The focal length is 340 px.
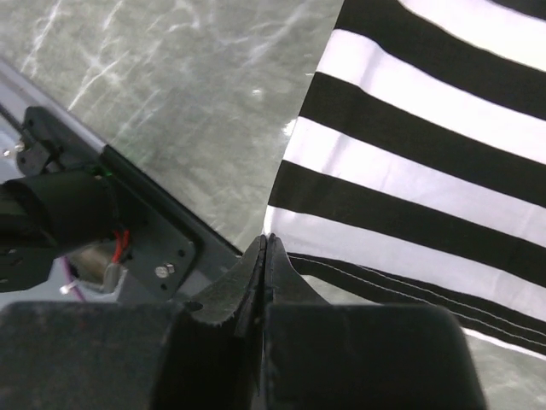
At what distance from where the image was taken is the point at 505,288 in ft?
0.602

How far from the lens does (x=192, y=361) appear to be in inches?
1.62

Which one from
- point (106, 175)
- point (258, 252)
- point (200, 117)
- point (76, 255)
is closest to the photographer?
point (258, 252)

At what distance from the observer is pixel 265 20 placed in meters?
0.200

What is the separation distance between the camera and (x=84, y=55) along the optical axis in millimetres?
261

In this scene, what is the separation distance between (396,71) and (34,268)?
24.6cm

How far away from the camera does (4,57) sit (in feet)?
0.975

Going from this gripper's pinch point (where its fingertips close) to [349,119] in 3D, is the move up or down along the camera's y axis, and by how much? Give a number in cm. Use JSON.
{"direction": "up", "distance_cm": 6.7}

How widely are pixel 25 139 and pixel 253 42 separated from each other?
23.4cm

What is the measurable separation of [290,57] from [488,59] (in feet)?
0.344

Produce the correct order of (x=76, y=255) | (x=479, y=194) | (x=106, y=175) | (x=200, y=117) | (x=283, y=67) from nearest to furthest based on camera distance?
(x=479, y=194)
(x=283, y=67)
(x=200, y=117)
(x=106, y=175)
(x=76, y=255)

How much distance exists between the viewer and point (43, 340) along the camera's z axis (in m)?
0.031

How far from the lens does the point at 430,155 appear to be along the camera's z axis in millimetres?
182

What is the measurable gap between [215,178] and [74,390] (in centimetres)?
21.9

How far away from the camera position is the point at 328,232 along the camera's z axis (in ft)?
0.692

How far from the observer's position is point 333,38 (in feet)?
0.612

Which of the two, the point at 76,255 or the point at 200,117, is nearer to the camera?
the point at 200,117

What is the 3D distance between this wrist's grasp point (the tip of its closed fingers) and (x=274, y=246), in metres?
0.021

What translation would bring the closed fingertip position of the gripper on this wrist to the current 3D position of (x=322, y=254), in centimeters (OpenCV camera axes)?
(3.2, 1.5, 6.7)

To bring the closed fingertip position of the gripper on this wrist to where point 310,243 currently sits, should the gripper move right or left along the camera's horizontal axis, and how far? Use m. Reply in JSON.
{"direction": "right", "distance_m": 0.025}

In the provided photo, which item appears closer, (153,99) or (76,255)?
(153,99)

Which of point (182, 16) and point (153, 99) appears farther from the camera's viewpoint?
point (153, 99)

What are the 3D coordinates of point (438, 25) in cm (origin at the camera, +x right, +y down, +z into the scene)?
(8.0, -9.0, 16.7)

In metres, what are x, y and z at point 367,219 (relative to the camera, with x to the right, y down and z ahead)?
(0.052, 0.010, 0.201)

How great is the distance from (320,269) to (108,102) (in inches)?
8.21

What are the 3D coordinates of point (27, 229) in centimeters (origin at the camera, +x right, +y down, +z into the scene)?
(-15.0, 1.5, 19.7)

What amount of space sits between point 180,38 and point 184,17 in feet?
0.044
